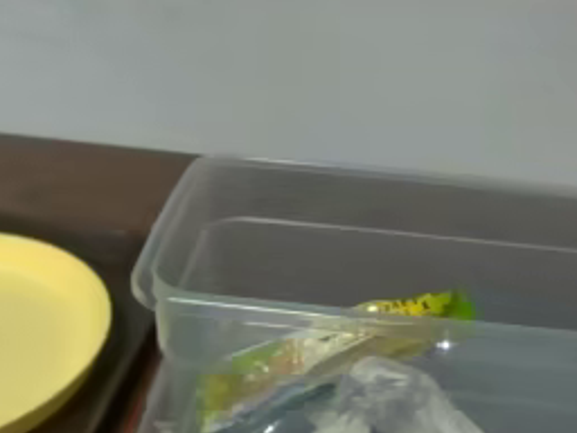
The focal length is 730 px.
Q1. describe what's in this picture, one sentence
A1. A clear plastic container with crinkly plastic packaging inside sits on a dark brown surface next to a round yellow dish, with a plain pale wall behind.

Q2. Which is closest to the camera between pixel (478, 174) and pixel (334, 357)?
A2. pixel (334, 357)

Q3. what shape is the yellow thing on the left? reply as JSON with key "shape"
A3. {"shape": "round"}

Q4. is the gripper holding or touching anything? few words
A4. no gripper visible

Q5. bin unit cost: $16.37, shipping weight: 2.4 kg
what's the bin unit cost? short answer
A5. $16.37

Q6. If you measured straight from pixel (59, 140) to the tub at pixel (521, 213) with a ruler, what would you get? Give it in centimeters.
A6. 41.8

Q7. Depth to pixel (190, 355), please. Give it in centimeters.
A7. 28.2

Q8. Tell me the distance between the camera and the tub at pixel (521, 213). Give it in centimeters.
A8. 35.8

